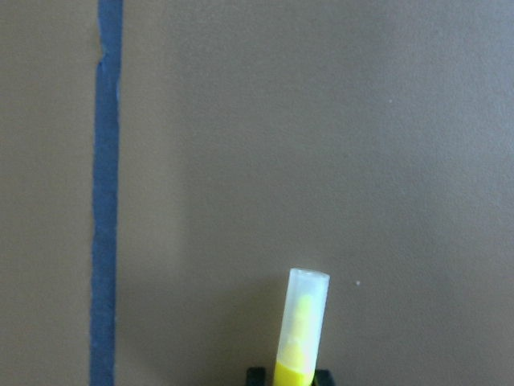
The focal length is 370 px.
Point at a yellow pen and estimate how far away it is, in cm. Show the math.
Location: (307, 287)
Edges: (282, 326), (320, 332)
Apparent span = √((320 - 282)² + (332 - 326)²) = 38 px
True span ≈ 1.5 cm
Distance = focal length · true span / apparent span = 370 · 1.5 / 38 = 14.6 cm
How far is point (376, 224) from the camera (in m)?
0.156
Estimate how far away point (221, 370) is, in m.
0.151
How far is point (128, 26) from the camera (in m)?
0.152
